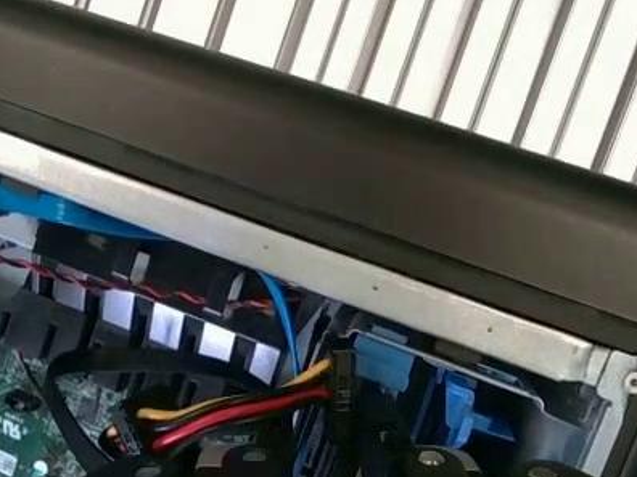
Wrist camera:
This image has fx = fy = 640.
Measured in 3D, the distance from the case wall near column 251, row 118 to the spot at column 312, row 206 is 2.7 cm.
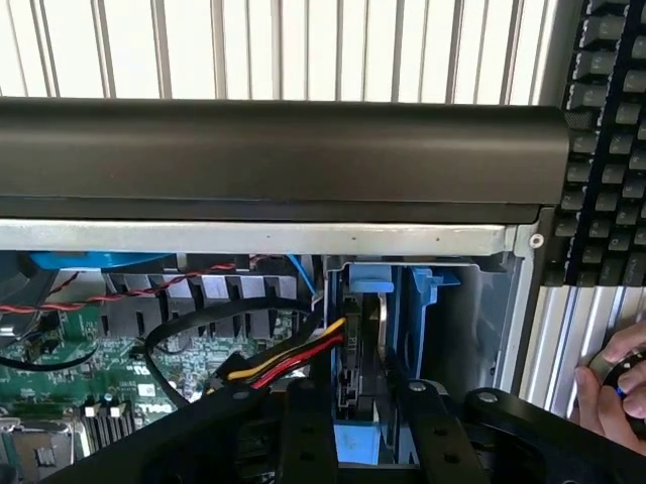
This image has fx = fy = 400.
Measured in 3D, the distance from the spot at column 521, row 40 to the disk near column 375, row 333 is 23.9 cm.
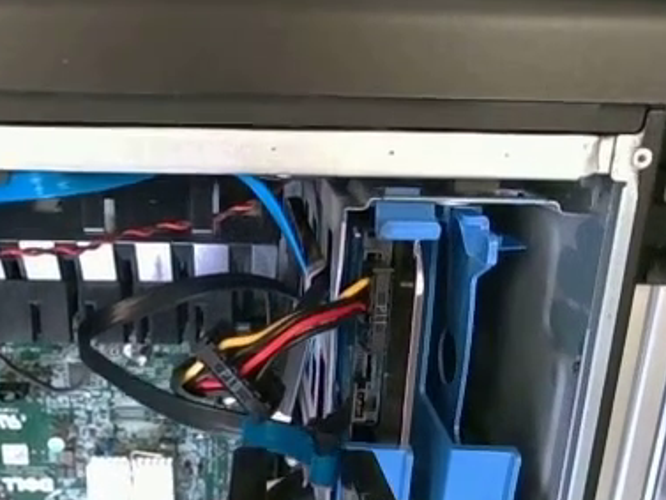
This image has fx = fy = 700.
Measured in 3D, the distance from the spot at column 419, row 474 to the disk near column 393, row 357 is 5.3 cm.
